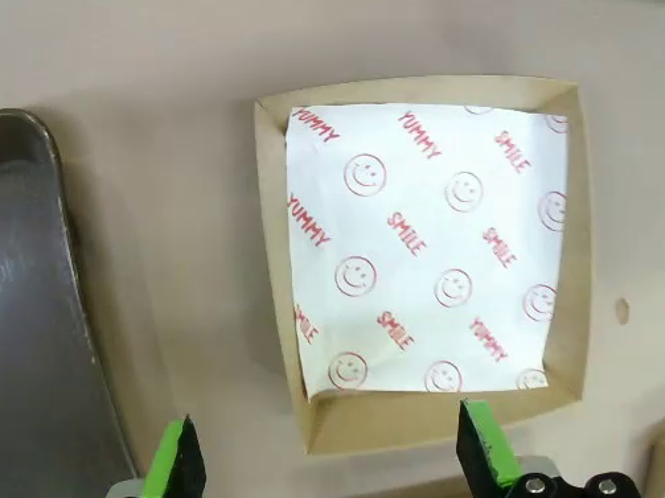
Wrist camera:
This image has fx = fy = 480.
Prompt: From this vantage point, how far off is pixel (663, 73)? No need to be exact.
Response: Pixel (663, 73) sits about 21 cm away.

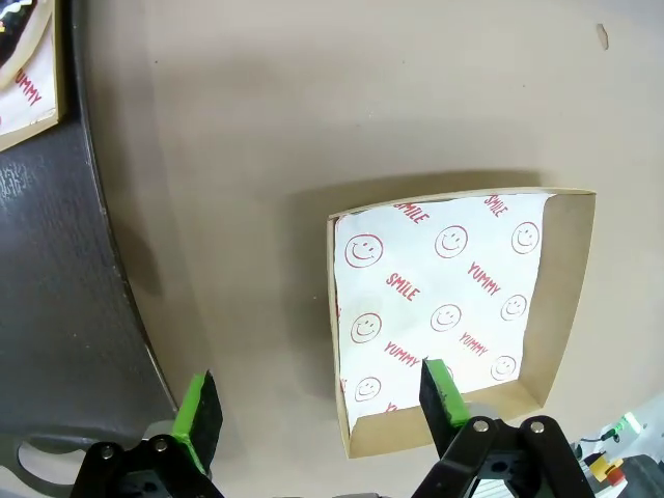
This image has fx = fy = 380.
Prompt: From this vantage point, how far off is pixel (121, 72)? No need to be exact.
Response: Pixel (121, 72) sits about 13 cm away.

